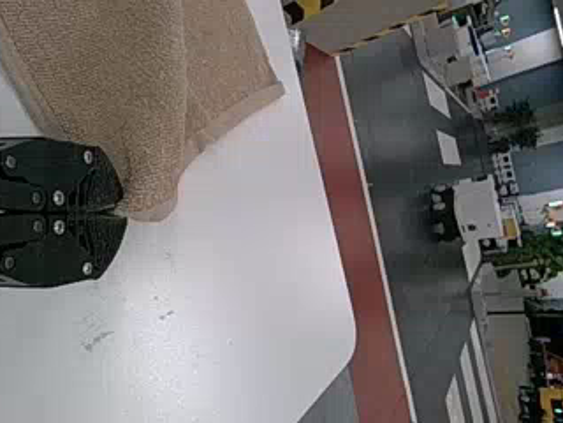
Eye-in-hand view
distance from camera to the surface at (361, 293) (metres): 2.54
depth to the towel at (138, 97) (metres): 0.22
nearer of the surface at (248, 71) and the surface at (551, 124): surface at (248, 71)
depth of the surface at (542, 97) (metres): 12.02
camera proximity the surface at (470, 245) vs the surface at (391, 325): surface at (391, 325)
measured depth of the surface at (365, 140) (metres): 3.17
the towel at (138, 97) ↔ the surface at (248, 71) distance (metres): 0.17
estimated 3D distance, the surface at (470, 245) to the surface at (391, 325) (metres): 4.61
